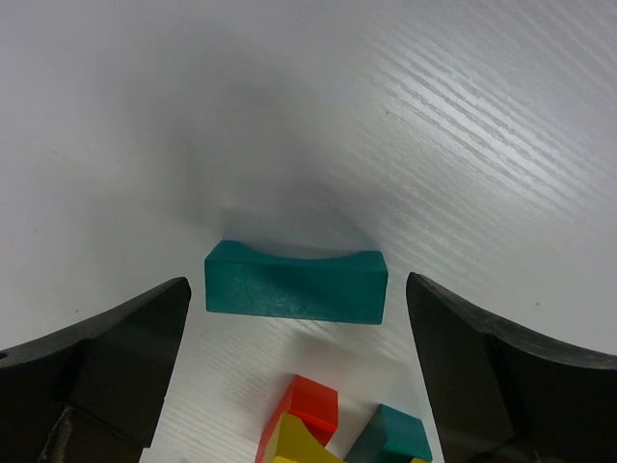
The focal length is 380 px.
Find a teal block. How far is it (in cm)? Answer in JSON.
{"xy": [249, 282], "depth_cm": 15.6}
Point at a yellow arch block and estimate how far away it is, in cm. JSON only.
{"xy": [292, 444], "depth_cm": 16.1}
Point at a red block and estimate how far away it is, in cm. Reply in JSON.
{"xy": [307, 399], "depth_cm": 18.5}
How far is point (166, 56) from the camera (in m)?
0.155
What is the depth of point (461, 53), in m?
0.148
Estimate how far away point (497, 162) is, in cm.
16.0
